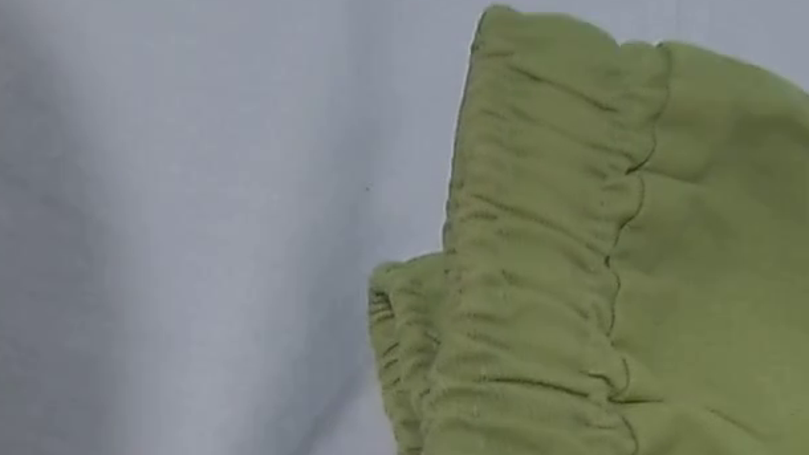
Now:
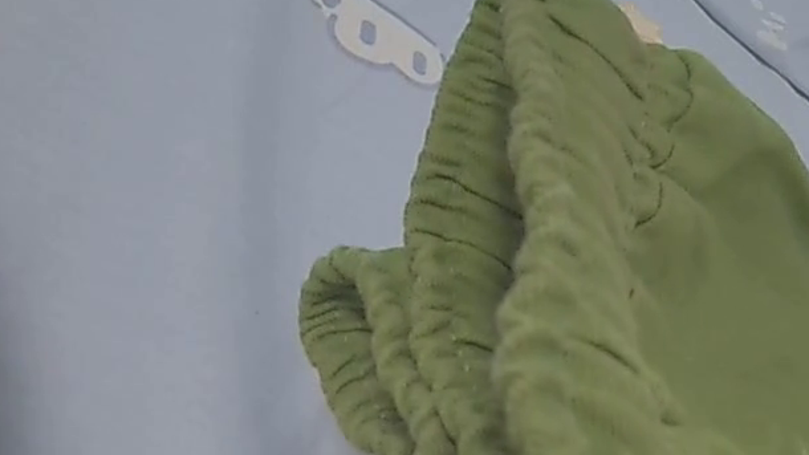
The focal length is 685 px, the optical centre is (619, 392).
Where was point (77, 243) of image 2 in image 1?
[185, 120]
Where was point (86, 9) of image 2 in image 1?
out of view
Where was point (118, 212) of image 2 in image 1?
[225, 93]
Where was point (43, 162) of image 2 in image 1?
[146, 49]
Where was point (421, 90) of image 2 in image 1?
out of view
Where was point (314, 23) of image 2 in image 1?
out of view
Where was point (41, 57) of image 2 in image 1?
out of view
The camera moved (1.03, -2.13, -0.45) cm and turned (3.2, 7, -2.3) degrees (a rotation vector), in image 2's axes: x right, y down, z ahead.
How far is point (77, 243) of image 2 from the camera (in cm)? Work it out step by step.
Match in image 1: (185, 120)
Lens distortion: too large to triangulate
Estimated depth ≈ 11.1 cm
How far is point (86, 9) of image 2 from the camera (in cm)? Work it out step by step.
Match in image 1: out of view, so can't triangulate
Estimated depth ≈ 12.7 cm
